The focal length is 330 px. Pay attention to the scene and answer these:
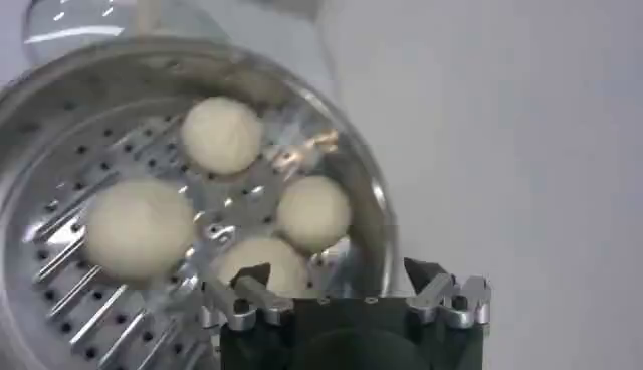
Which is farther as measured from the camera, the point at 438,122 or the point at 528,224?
the point at 438,122

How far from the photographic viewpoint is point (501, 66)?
394 mm

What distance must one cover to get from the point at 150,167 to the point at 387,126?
39.6cm

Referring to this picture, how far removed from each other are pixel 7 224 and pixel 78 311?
0.247 ft

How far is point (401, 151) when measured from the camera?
0.540m

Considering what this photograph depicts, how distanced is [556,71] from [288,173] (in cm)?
30.5

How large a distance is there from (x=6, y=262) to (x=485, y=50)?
0.511 m

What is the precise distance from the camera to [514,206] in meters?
0.374

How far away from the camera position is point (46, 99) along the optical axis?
0.727 feet

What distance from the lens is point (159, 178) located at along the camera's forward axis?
288 millimetres

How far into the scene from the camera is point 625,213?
302mm

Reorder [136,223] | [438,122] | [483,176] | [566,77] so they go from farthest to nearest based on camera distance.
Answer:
[438,122]
[483,176]
[566,77]
[136,223]

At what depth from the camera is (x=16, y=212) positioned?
0.225 m

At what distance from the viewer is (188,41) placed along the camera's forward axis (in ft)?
0.899

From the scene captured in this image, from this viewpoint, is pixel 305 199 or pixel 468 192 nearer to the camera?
pixel 305 199

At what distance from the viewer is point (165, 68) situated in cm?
28.4

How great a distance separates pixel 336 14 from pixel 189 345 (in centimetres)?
69.5

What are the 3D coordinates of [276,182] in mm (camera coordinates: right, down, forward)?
(-49, -7, 340)

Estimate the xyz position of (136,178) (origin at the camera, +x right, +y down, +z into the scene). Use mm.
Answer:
(-161, -10, 278)

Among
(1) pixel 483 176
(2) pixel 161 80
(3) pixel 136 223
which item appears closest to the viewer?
(3) pixel 136 223

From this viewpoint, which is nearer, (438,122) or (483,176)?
(483,176)

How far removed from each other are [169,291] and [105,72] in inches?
6.90

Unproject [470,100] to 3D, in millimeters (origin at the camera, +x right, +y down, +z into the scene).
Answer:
(193, -118, 429)
